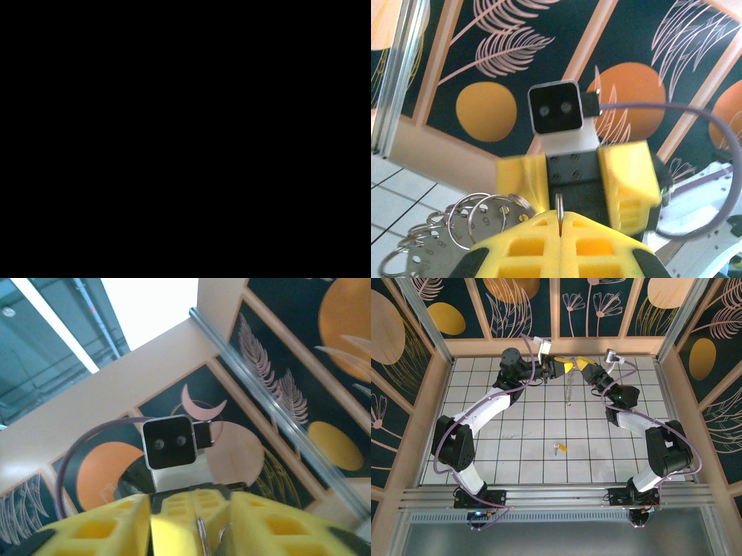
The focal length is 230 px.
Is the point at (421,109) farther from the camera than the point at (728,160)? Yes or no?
yes
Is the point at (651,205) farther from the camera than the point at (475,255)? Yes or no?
yes
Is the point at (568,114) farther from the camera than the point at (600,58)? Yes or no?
no
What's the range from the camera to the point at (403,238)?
approx. 45.8 cm
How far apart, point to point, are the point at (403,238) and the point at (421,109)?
approx. 36.5 cm
